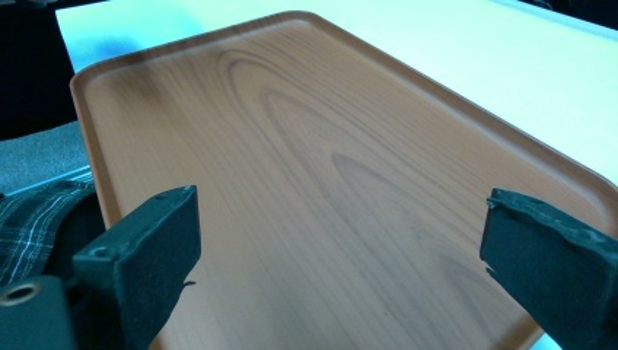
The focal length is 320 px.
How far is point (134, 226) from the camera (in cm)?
6.8
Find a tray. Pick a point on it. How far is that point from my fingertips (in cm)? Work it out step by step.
Where the fingertips would meet: pixel (333, 193), depth ≈ 11.2 cm
Tray: pixel (306, 131), depth ≈ 24.9 cm
Forward = object depth - fingertip depth = 24.9 - 11.2 = 13.7 cm
Right of the fingertips ≈ -1.0 cm
Down from the fingertips ≈ -4.0 cm
Distance = sqrt(forward^2 + right^2 + down^2) = sqrt(13.7^2 + (-1.0)^2 + (-4.0)^2) = 14.3 cm
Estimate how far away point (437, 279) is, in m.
0.165
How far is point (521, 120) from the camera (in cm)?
25.4
